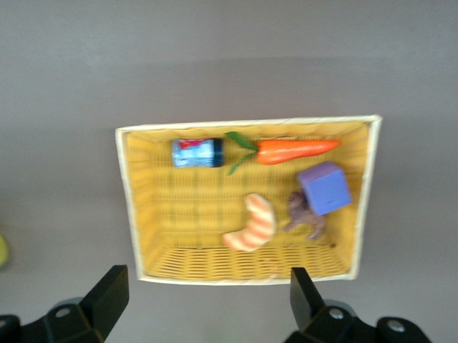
For alignment with the yellow basket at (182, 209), what lateral step should the arm take? (in centimeters) Format: JSON Count right as positive. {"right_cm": -7.6}
Is the gripper going to be short of the yellow basket even after moving 60 cm in the direction it points? Format: JSON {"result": false}
